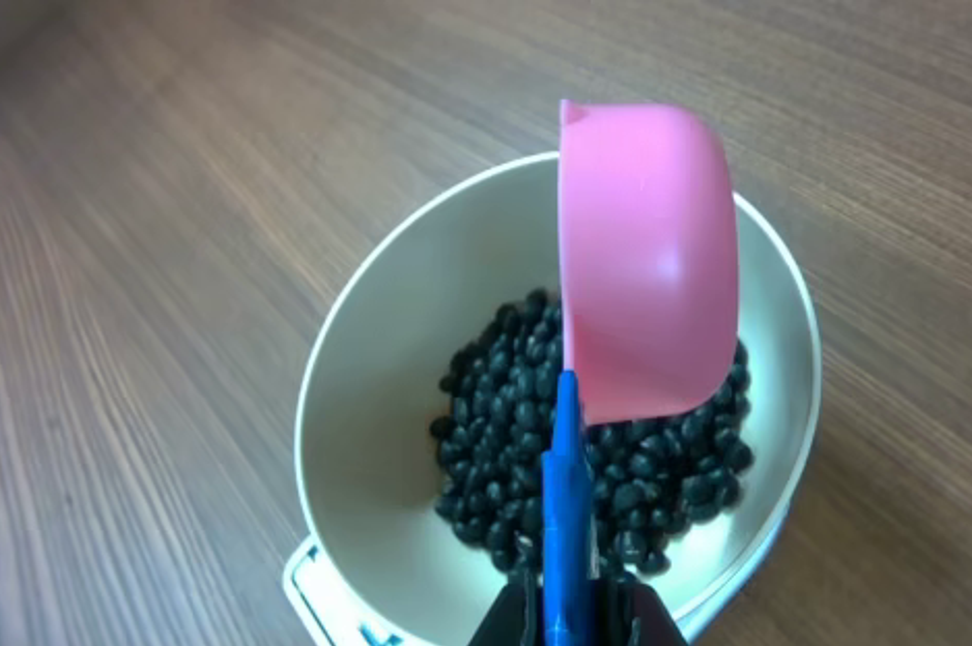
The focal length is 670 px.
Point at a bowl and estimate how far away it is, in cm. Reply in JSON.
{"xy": [469, 255], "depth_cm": 26.1}
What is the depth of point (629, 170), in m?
0.13
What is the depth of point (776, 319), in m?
0.21
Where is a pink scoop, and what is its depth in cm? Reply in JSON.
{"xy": [647, 224], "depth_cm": 12.5}
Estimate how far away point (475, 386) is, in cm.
26.2
